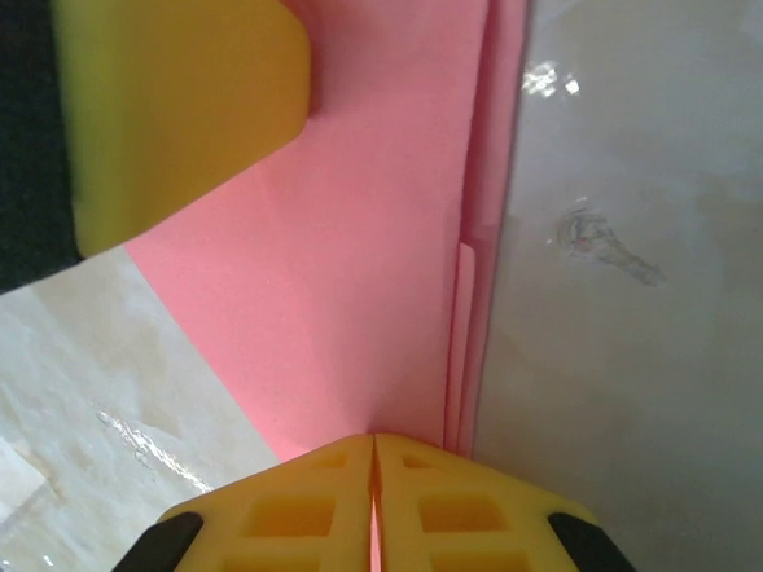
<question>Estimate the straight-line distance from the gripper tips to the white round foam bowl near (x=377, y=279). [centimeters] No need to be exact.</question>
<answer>I can't tell, because I don't see any white round foam bowl.</answer>
<question>Compute the up-down displacement of the flat paper near (x=351, y=276) from the gripper's pointing axis in the end effector's frame. [centimeters] No need to be exact.</question>
<answer>Target offset 4 centimetres up.</answer>
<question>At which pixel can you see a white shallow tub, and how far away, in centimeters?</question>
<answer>This image doesn't seem to have a white shallow tub in it.</answer>
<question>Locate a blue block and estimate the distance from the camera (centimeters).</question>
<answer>There isn't a blue block in this view.</answer>
